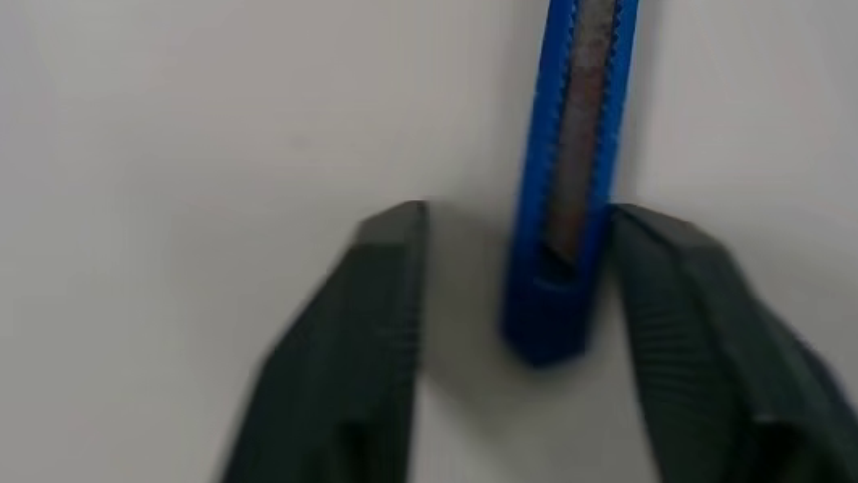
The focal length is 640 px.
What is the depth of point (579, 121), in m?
0.10
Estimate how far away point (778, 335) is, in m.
0.07
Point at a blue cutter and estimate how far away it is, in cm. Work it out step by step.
Pixel: (595, 0)
Edge pixels: (540, 65), (625, 78)
Apparent size = √((625 − 540)² + (78 − 65)²) = 86 px
True size ≈ 1.3 cm
Depth = focal length × true size / apparent size = 640 × 1.3 / 86 = 9.7 cm
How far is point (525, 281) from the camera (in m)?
0.10
